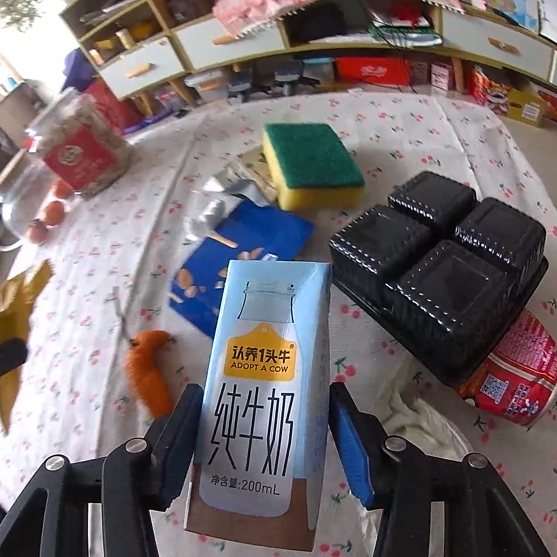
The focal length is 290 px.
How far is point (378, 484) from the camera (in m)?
0.06
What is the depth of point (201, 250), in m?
0.21
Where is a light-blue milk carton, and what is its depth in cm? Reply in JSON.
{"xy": [257, 474], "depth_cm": 8.9}
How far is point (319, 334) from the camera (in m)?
0.11
